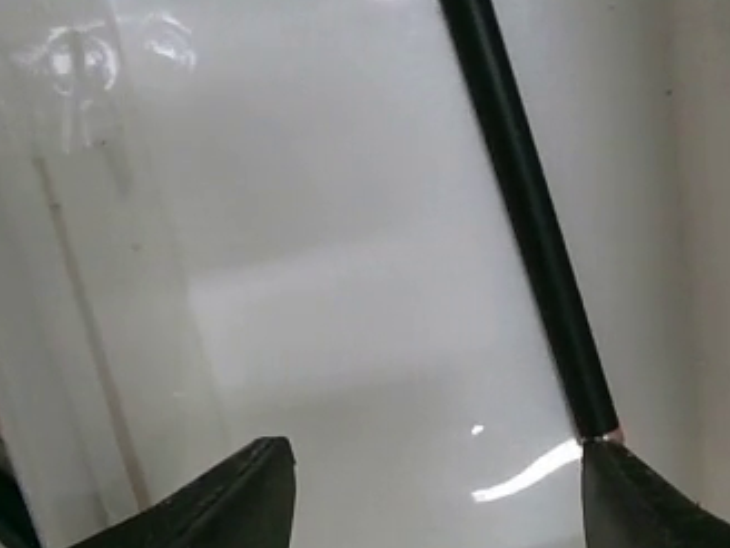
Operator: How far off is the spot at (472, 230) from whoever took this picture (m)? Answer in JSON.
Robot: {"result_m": 0.207}
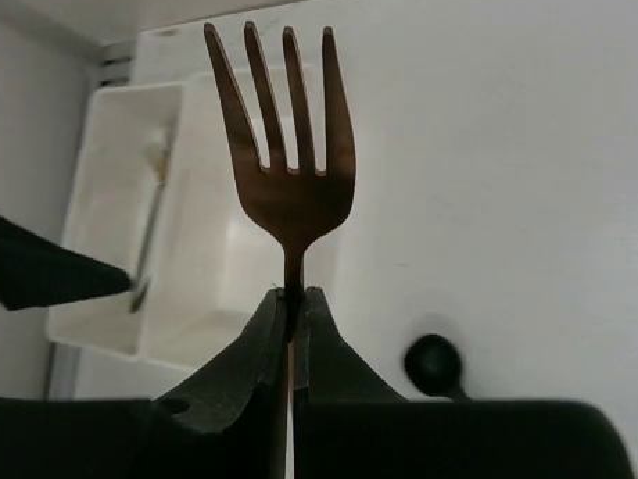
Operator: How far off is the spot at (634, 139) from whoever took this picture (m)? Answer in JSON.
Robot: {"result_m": 0.404}
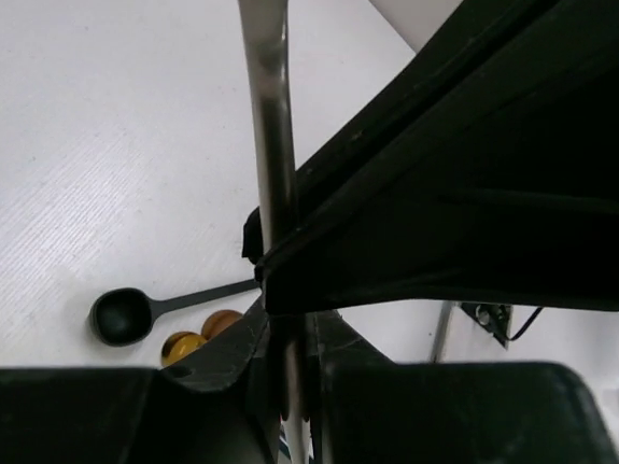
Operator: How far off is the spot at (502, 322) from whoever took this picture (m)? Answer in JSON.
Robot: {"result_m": 0.640}
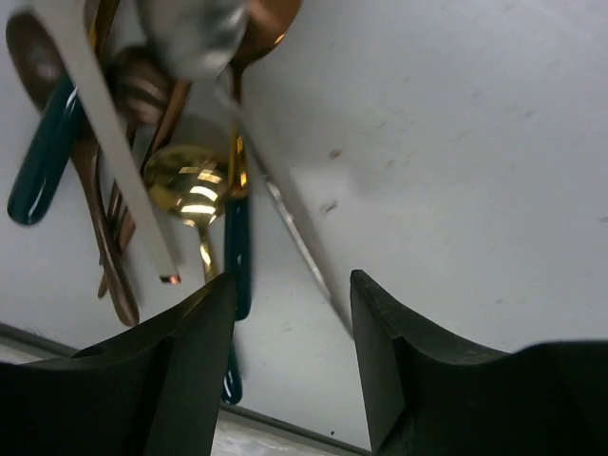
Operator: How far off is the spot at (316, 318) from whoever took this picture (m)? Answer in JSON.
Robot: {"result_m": 0.221}
